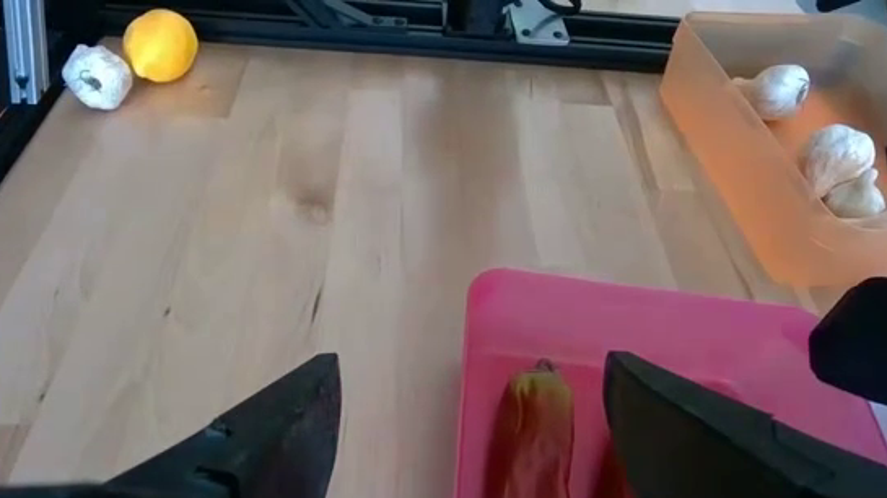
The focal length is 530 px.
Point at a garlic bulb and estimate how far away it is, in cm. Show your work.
Position in the image: (98, 74)
Endpoints: (81, 100), (113, 53)
Apparent size = sqrt((113 - 81)^2 + (100 - 53)^2) = 57 px
Physical size ≈ 4.5 cm
Distance = focal length * physical size / apparent size = 530 * 4.5 / 57 = 41.8 cm
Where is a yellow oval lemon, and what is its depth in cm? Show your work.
Position in the image: (160, 41)
Endpoints: (129, 61), (192, 30)
Apparent size = sqrt((192 - 129)^2 + (61 - 30)^2) = 70 px
Physical size ≈ 5.6 cm
Distance = focal length * physical size / apparent size = 530 * 5.6 / 70 = 42.4 cm
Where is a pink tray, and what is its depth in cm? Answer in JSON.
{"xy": [731, 344], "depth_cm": 28.7}
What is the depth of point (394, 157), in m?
0.412
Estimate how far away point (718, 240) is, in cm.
38.4
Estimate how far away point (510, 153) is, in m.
0.425
